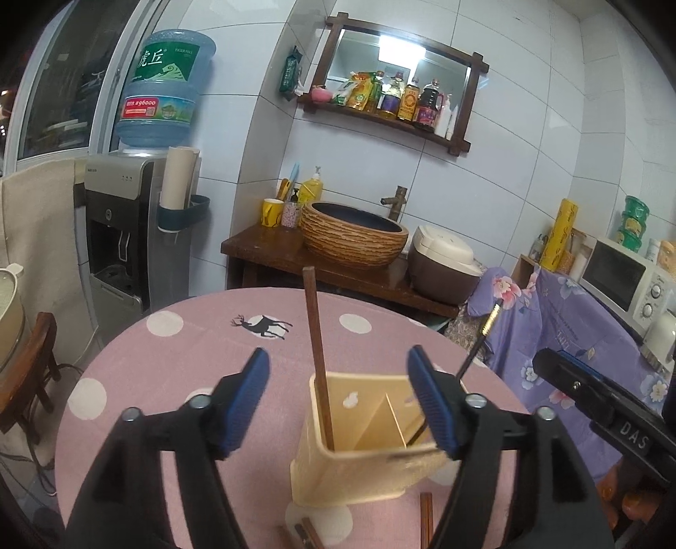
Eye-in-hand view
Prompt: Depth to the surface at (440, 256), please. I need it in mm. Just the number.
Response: 695

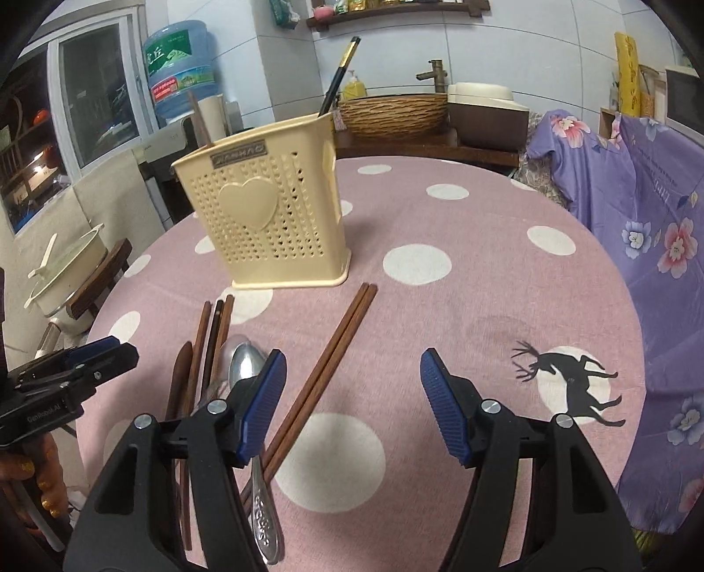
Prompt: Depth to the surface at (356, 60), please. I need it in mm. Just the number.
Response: 889

